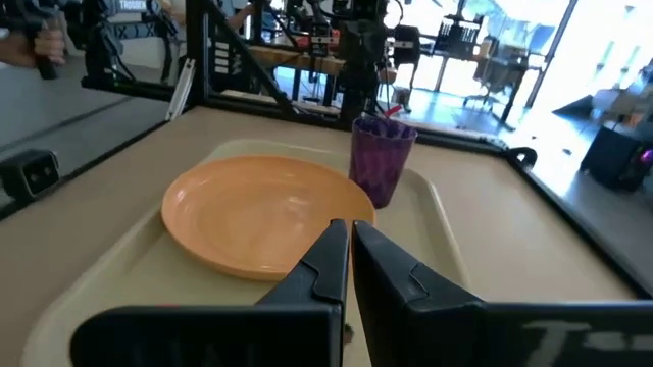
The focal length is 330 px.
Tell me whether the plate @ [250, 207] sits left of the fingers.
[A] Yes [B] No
A
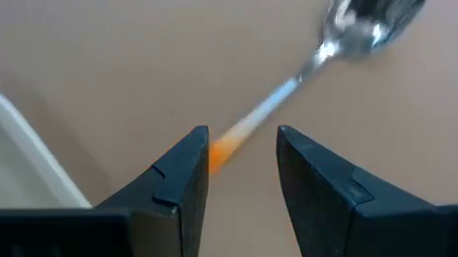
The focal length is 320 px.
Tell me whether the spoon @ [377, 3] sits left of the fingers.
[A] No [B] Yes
A
